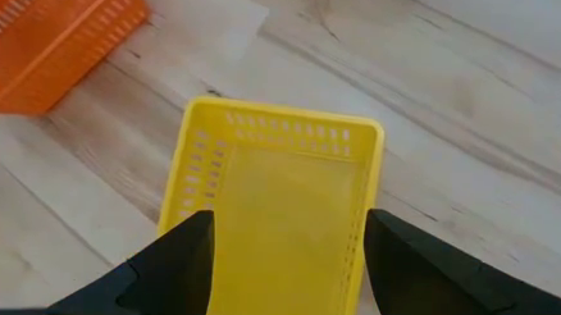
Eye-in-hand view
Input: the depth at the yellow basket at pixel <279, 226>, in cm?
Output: about 27.8 centimeters
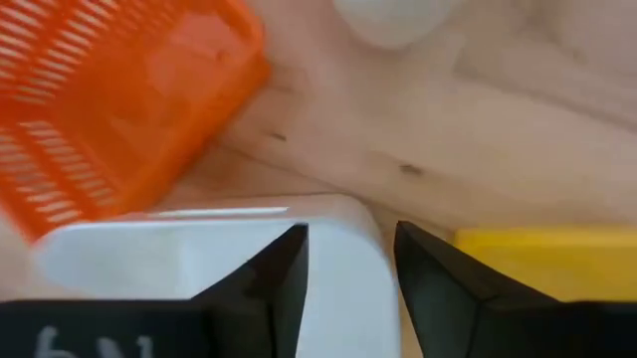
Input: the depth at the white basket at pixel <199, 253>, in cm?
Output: about 19.1 centimeters
